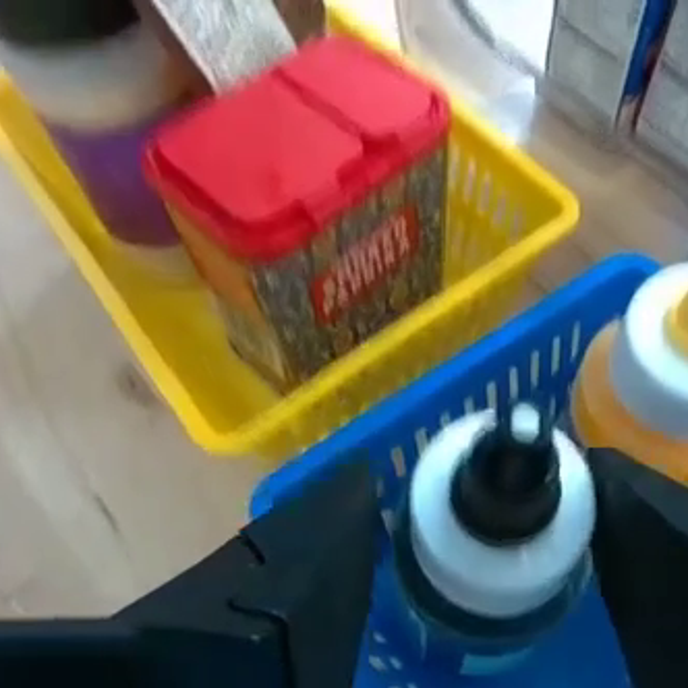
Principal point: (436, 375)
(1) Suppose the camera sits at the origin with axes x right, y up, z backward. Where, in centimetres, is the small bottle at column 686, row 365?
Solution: (4.0, 0.1, -10.5)
